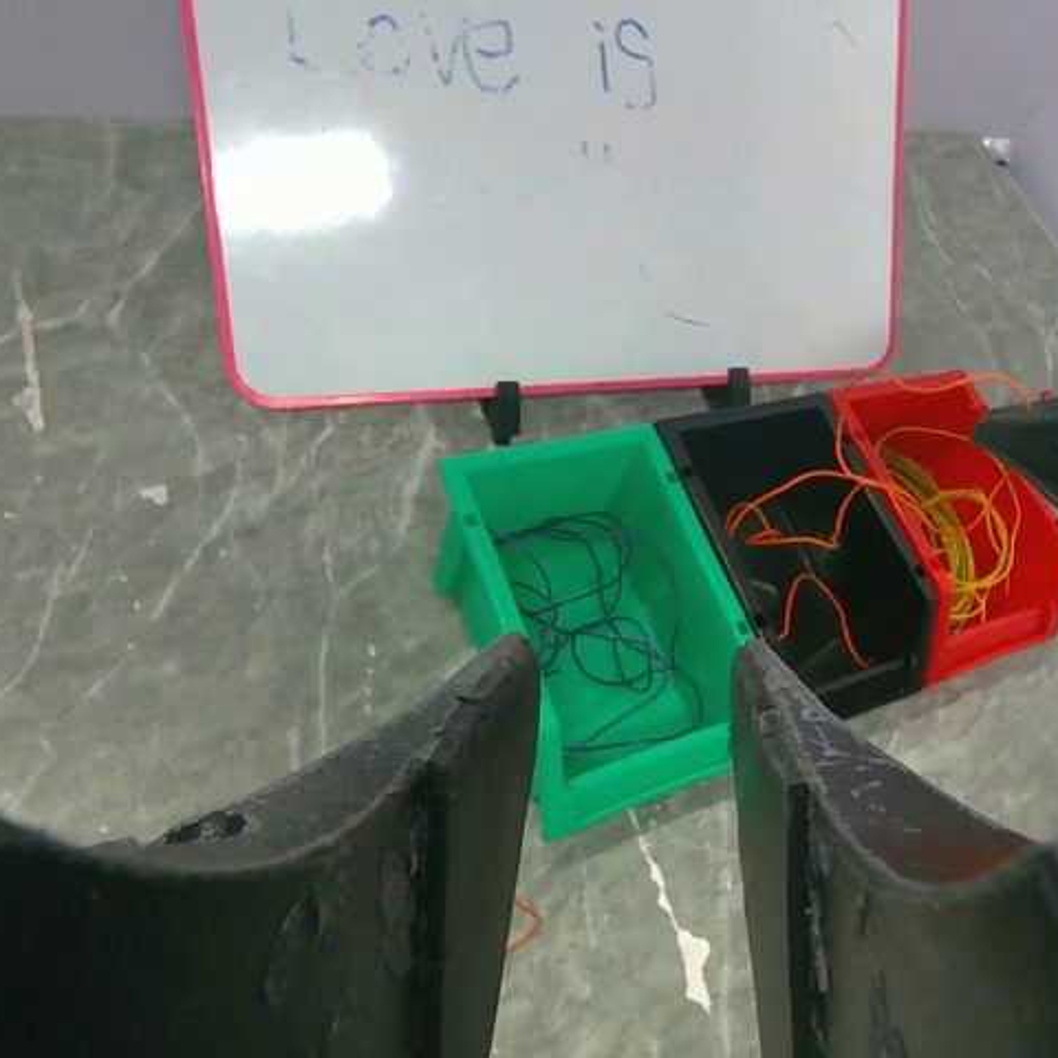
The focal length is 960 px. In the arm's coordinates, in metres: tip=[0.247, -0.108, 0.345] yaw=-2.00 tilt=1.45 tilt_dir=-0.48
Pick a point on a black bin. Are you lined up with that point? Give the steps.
Black bin: pixel (741, 450)
Spot straight below the gripper: (382, 945)
Offset right in the picture ≈ 0.152 m
Offset up in the picture ≈ 0.266 m
Picture right, in the arm's axes = (cos(yaw), sin(yaw)) = (cos(-2.00), sin(-2.00)) = (-0.416, -0.909)
Picture up, in the arm's axes = (-sin(yaw), cos(yaw)) = (0.909, -0.416)
Move = offset right · picture right + offset up · picture up = 0.152 · (-0.416, -0.909) + 0.266 · (0.909, -0.416) = (0.179, -0.249) m
Target = tip + move = (0.247, -0.108) + (0.179, -0.249) = (0.426, -0.357) m
Length of the move = √(0.179² + (-0.249)²) = 0.307 m
Lined up (within 0.02 m)? 0.307 ≥ 0.02, so no
